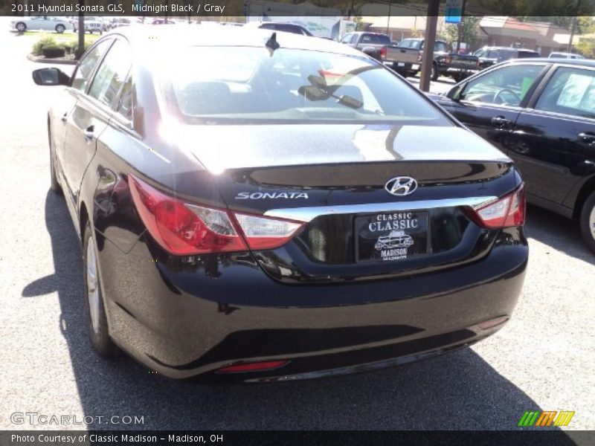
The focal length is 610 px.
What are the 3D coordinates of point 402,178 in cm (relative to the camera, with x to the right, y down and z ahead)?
(42, -18, 245)

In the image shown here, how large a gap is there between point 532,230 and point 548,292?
1587mm

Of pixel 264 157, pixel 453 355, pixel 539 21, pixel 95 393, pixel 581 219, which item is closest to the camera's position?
pixel 264 157

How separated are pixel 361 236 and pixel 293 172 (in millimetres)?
371

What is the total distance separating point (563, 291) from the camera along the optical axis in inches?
173

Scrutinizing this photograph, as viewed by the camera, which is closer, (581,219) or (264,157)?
(264,157)

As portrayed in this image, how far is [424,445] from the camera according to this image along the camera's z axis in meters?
2.66

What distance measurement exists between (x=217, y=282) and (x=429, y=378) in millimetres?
1485

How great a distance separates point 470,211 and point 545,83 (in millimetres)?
3780

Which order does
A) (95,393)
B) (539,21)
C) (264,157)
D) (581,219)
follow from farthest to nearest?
1. (539,21)
2. (581,219)
3. (95,393)
4. (264,157)

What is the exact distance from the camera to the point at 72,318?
3.61 metres

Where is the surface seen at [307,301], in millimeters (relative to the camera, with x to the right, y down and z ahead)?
(38, 295, 2289)

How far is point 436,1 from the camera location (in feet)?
36.4

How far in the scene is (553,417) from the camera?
114 inches

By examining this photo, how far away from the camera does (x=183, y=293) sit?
2.23 metres

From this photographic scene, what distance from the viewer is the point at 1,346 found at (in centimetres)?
326

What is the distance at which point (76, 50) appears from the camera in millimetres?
23562

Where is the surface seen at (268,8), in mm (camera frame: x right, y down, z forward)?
(-1800, -13148, 37344)

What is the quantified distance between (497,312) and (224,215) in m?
1.36

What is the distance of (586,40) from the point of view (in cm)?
5288

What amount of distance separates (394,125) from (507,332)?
1.55m

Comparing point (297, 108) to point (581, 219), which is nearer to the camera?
point (297, 108)

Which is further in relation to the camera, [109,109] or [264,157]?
[109,109]
